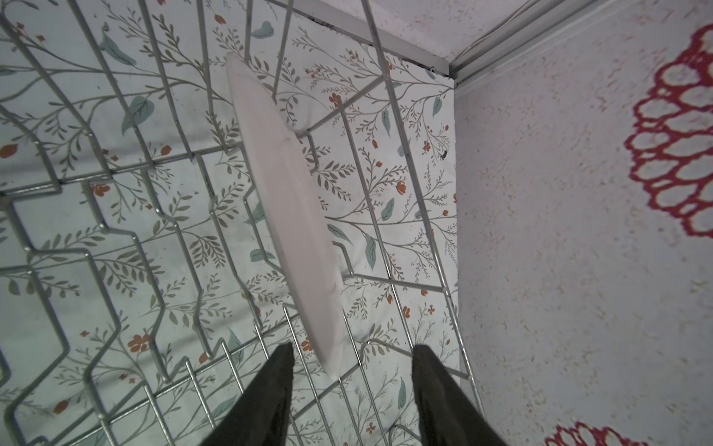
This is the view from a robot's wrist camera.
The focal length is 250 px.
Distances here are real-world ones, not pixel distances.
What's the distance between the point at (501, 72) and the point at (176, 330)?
about 50.1 centimetres
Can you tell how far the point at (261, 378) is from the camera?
about 7.4 centimetres
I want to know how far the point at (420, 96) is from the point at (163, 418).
about 42.1 centimetres
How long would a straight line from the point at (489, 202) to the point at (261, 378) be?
about 40.5 centimetres
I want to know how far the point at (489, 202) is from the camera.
about 39.2 centimetres
